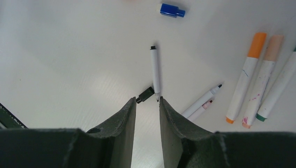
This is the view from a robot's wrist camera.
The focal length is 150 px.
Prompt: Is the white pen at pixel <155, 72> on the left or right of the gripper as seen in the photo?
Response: Right

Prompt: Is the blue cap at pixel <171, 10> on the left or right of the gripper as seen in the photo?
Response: Right

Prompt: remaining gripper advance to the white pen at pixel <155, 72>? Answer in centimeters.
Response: Approximately 7.8 centimeters

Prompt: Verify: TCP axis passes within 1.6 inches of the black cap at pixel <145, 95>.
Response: No

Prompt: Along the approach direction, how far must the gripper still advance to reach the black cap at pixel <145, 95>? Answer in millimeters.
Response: Approximately 55 millimeters

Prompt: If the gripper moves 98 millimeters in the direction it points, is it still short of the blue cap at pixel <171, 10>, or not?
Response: Yes

